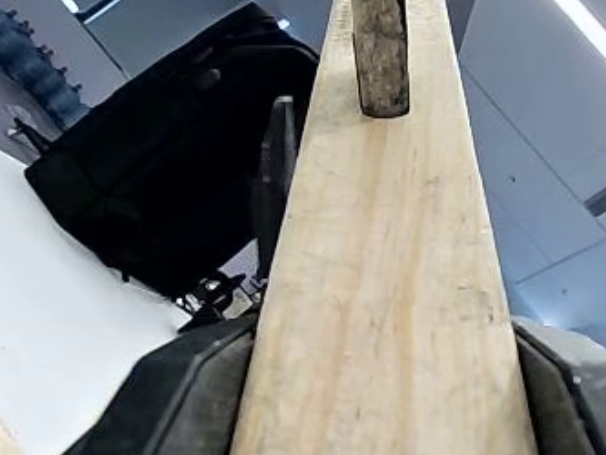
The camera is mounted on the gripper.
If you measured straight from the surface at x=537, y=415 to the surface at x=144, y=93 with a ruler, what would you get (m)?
~0.850 m
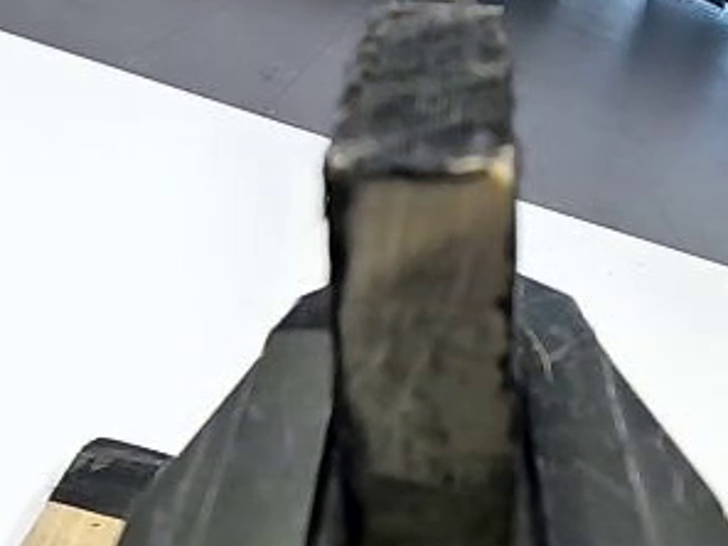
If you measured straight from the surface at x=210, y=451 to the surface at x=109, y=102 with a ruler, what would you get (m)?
~0.382 m
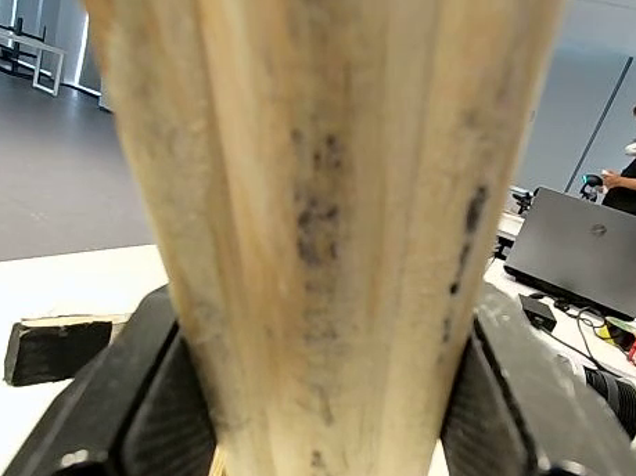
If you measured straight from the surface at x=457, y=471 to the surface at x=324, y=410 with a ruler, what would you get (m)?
~0.027 m
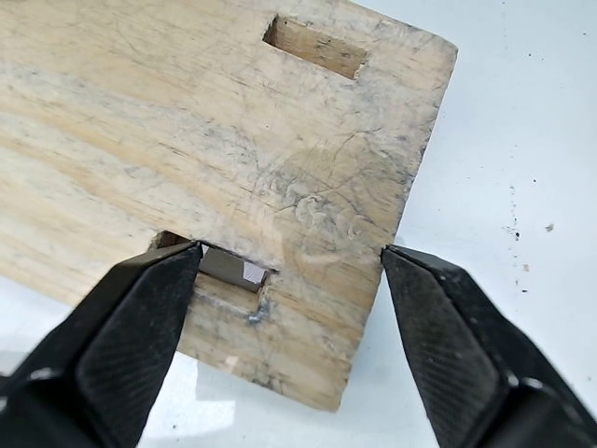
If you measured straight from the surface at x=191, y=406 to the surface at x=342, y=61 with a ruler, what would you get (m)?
~0.147 m
